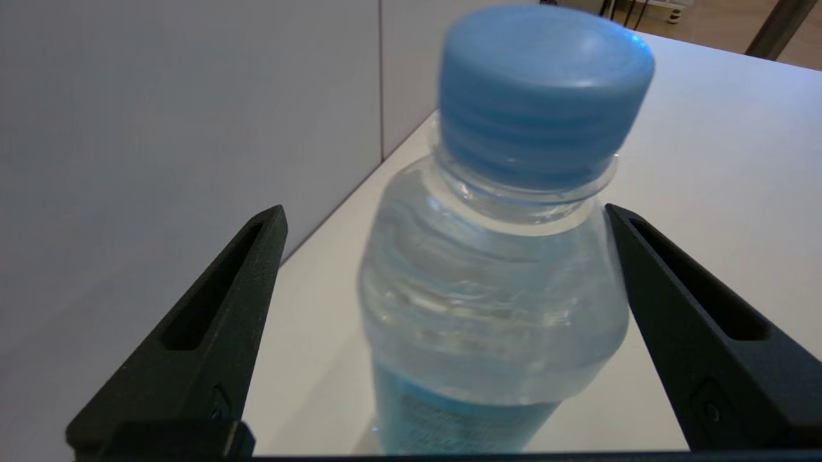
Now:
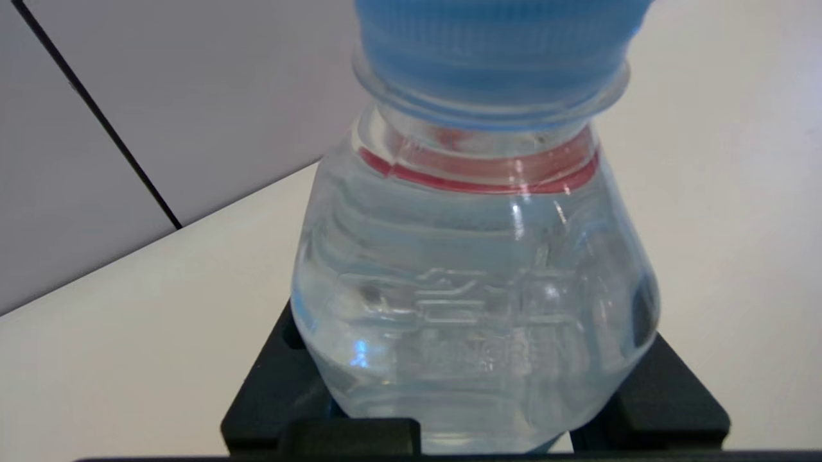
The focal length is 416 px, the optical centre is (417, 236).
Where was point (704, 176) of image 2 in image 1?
[620, 378]
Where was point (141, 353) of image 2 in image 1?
out of view
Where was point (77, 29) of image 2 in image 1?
out of view
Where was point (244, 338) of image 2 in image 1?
out of view
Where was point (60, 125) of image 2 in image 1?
out of view
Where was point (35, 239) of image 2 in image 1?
out of view
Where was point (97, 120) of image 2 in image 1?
out of view
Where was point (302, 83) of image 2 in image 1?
out of view
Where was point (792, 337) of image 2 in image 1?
out of view
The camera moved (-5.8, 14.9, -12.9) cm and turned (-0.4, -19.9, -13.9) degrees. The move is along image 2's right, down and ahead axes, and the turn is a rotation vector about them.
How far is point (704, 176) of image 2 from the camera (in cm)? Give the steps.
Match in image 1: (620, 378)
Lens distortion: small
Corrected for the turn = (620, 378) rotated by (0.4, 19.9, 13.9) degrees = (786, 489)
Shift in y = 489 − 176 = 313 px
Pixels from centre = 489 − 236 = 253 px
Depth = (focal length × move down − pixels from centre × move ahead) ÷ shift = (416 × 14.9 − 253 × (-12.9)) ÷ 313 = (6198.4 − (-3263.7)) ÷ 313 = 9462.1 ÷ 313 = 30.2 cm
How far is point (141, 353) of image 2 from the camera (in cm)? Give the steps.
Match in image 1: out of view, so can't triangulate
Depth by eye ≈ 22.9 cm
